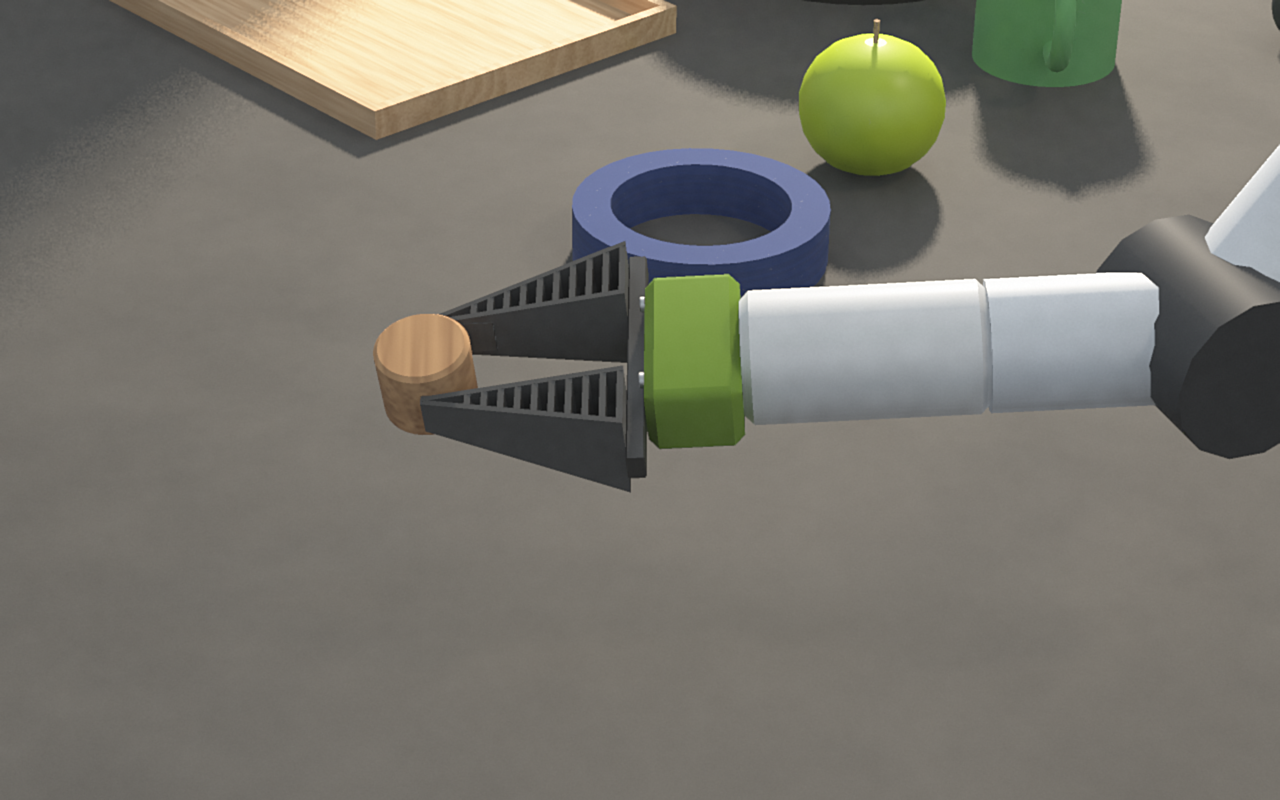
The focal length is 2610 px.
How far apart, point to point, are the spot at pixel (377, 621) and the cylinder @ (421, 365)? Reply in plain English.
The segment joining the spot at pixel (377, 621) and the cylinder @ (421, 365) has a length of 9.7 centimetres.
What's the camera depth reading for the spot at pixel (1072, 276)? Reply in plain English.
The spot at pixel (1072, 276) lies at roughly 82.8 centimetres from the camera.
how far away is the spot at pixel (1072, 276) from the spot at pixel (417, 114)
Reply in plain English.
A straight line from the spot at pixel (417, 114) to the spot at pixel (1072, 276) would be 45.8 centimetres long.
How much distance separates the camera from the cylinder @ (421, 365)? Reply in plain English.
Measured from the camera, the cylinder @ (421, 365) is 83.0 centimetres away.
Let me know whether the spot at pixel (1232, 258) is farther from the camera than 120 centimetres.
no
Are the camera and the spot at pixel (377, 621) separated by more than 60 centimetres?
yes
